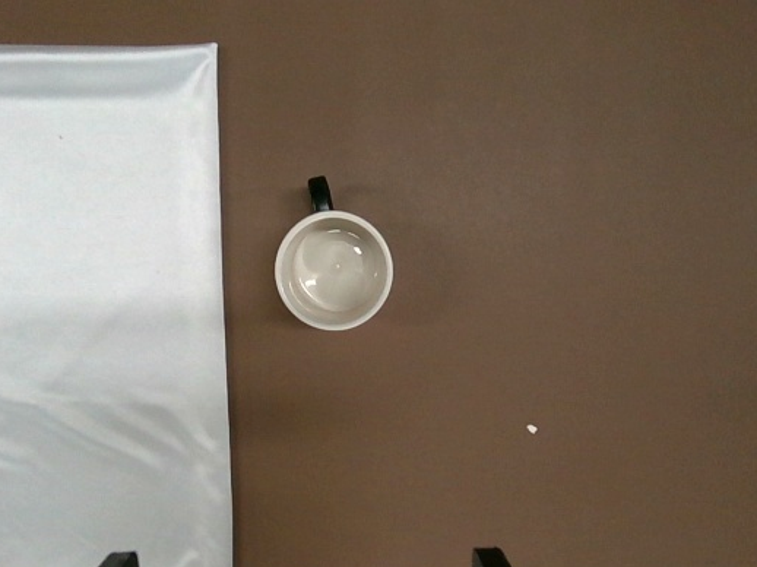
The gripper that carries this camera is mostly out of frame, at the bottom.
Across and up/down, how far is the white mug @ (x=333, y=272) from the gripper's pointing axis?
0.003 m right and 0.092 m up.
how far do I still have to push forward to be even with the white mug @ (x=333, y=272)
Roughly 0.394 m.
